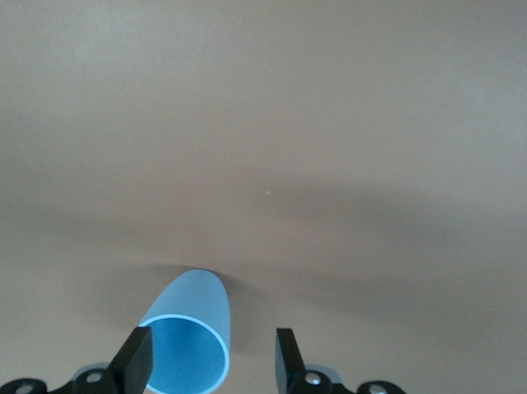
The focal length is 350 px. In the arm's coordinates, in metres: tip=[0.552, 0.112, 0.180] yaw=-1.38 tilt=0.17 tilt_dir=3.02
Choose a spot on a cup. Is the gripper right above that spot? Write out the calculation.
Cup: at (189, 316)
Spot straight below the gripper: (235, 227)
Error right in the picture ≈ -0.028 m
Error up in the picture ≈ -0.034 m
Picture right, in the arm's axes = (cos(yaw), sin(yaw)) = (cos(-1.38), sin(-1.38)) = (0.190, -0.982)
Picture up, in the arm's axes = (-sin(yaw), cos(yaw)) = (0.982, 0.190)
Move = error right × picture right + error up × picture up = -0.028 × (0.190, -0.982) + (-0.034) × (0.982, 0.190) = (-0.039, 0.021) m
Goal = tip + move = (0.552, 0.112) + (-0.039, 0.021) = (0.513, 0.133) m
Length of the move = √((-0.039)² + 0.021²) = 0.044 m
Lined up (within 0.02 m)? 0.044 ≥ 0.02, so no
